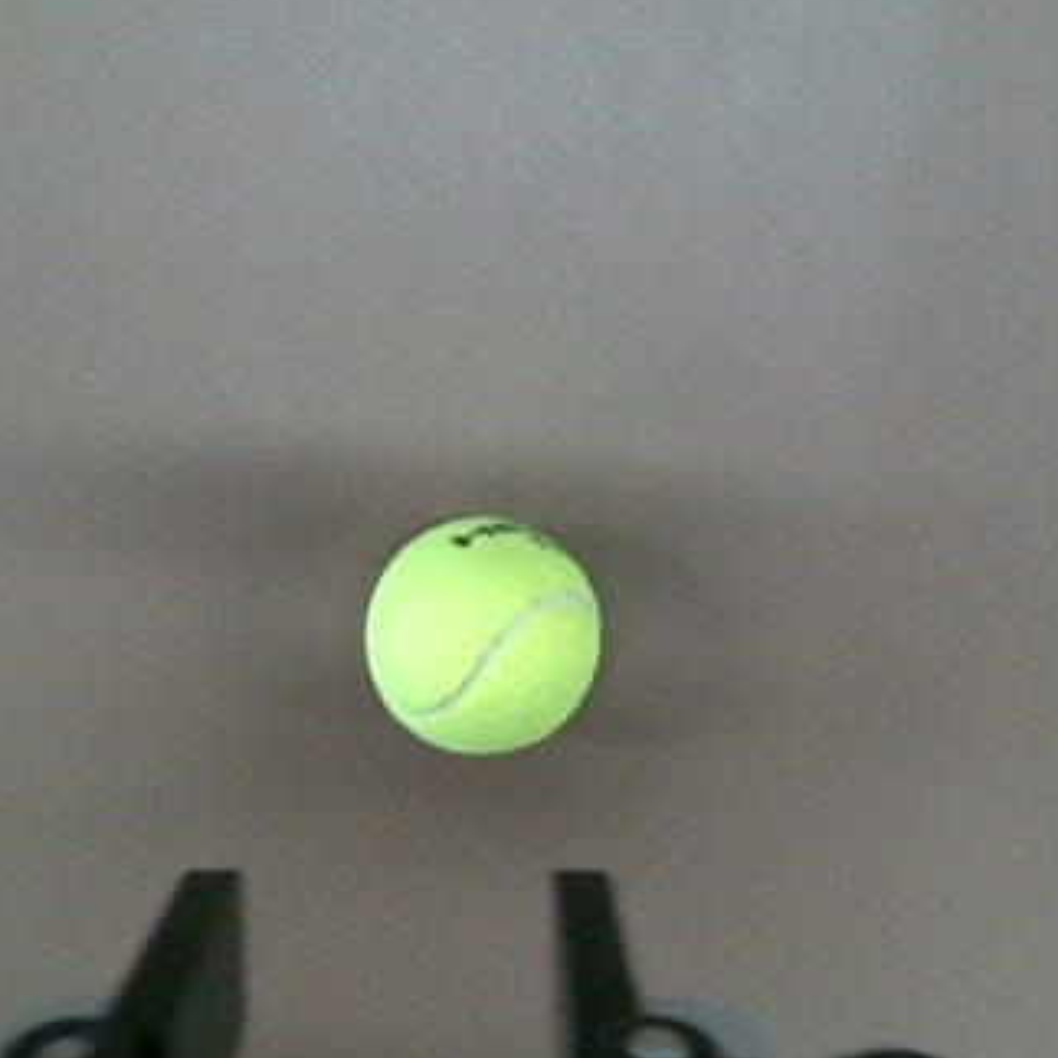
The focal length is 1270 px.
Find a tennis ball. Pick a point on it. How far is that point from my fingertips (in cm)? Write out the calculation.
Where the fingertips would meet: pixel (392, 939), depth ≈ 16.4 cm
Tennis ball: pixel (479, 610), depth ≈ 34.5 cm
Ahead = object depth - fingertip depth = 34.5 - 16.4 = 18.1 cm
Right of the fingertips ≈ 1.2 cm
Down from the fingertips ≈ -2.1 cm
Distance = √(ahead² + right² + down²) = √(18.1² + 1.2² + (-2.1)²) = 18.3 cm
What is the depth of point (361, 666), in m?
0.389
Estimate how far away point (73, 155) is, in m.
0.364
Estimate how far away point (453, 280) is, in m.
0.368
